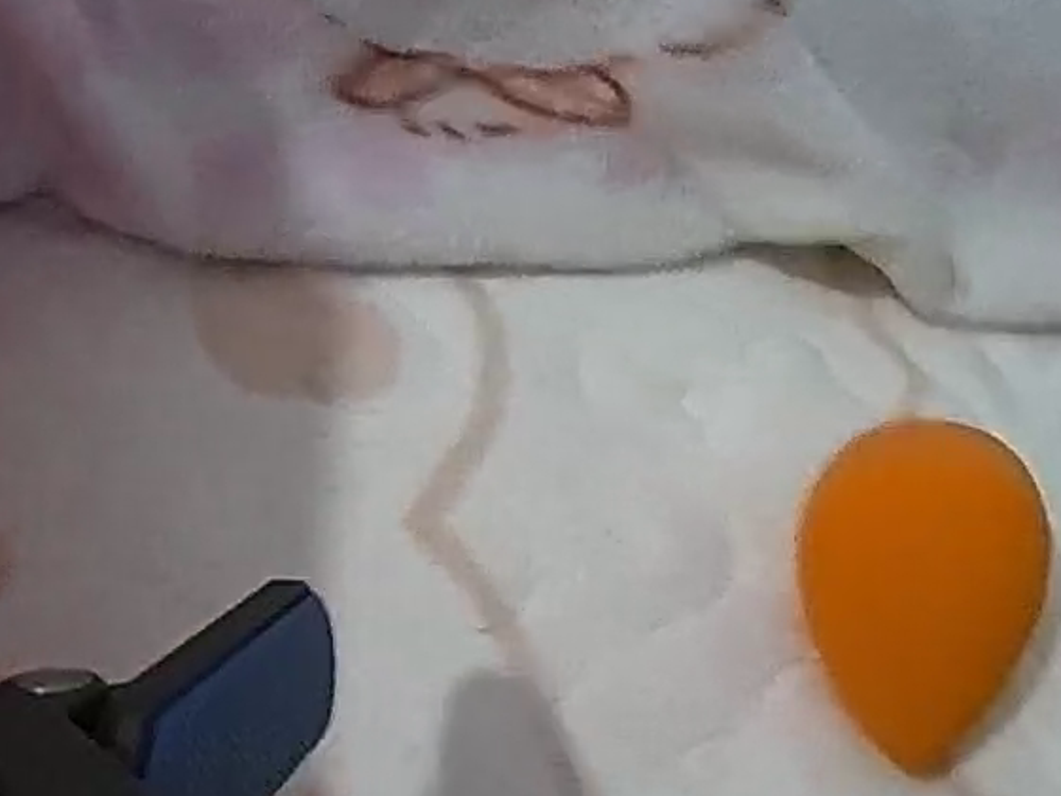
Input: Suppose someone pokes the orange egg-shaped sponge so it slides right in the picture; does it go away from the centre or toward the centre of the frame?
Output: away from the centre
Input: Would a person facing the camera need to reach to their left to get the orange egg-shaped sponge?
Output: yes
